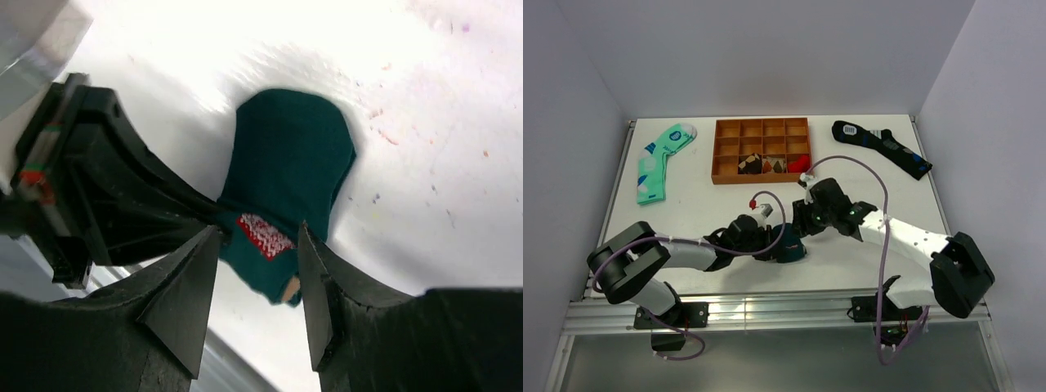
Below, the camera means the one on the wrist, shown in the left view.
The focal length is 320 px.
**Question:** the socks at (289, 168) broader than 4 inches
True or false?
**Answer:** False.

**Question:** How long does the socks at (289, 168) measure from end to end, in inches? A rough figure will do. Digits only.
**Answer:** 5

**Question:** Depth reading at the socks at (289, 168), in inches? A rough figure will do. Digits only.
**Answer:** 8

